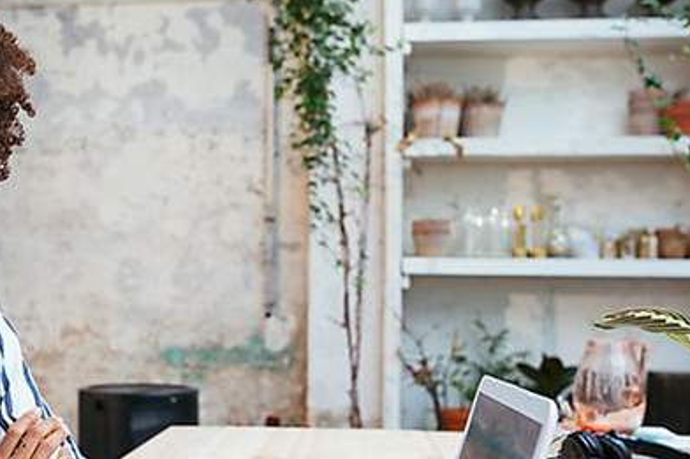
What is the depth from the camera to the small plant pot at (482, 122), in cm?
413.3
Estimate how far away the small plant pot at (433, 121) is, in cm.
410.5
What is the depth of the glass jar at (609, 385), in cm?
172.5
